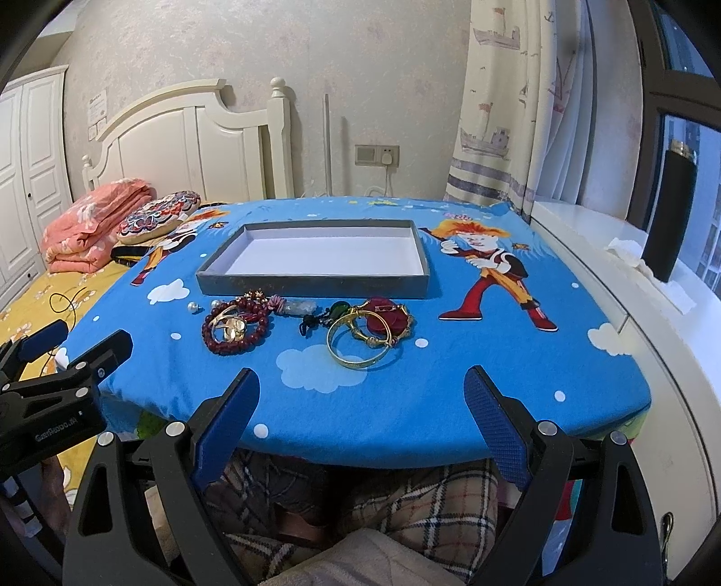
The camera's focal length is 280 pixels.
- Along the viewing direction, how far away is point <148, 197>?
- about 1.028m
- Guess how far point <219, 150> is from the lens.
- about 0.970m
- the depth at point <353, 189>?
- about 1.090m
